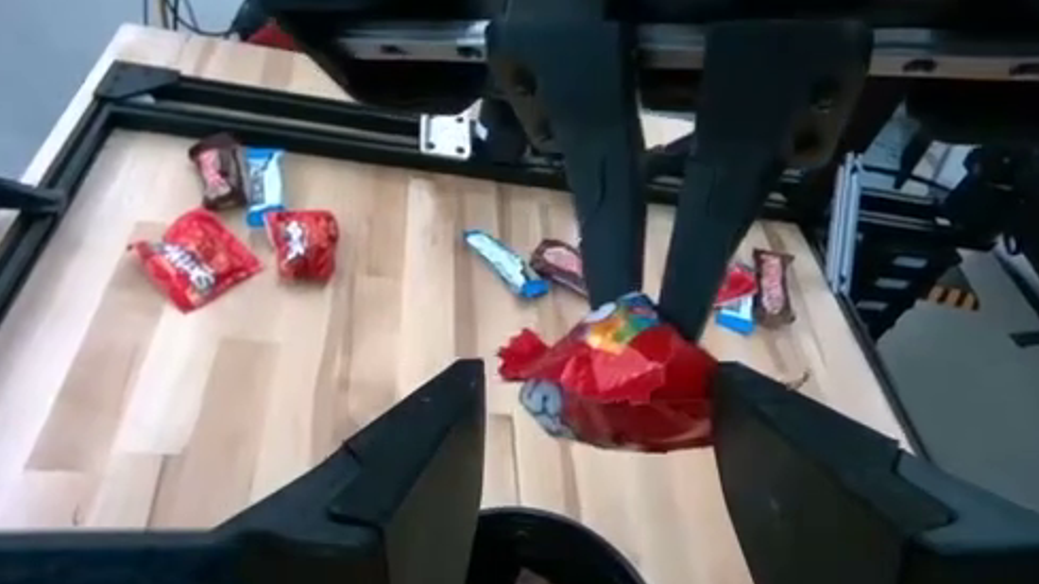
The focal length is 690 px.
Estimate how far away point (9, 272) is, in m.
0.481
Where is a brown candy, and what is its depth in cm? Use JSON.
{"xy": [217, 153], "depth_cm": 61.3}
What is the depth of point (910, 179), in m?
0.895
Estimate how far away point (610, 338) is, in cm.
12.6
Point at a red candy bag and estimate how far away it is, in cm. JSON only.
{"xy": [198, 262], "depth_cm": 53.5}
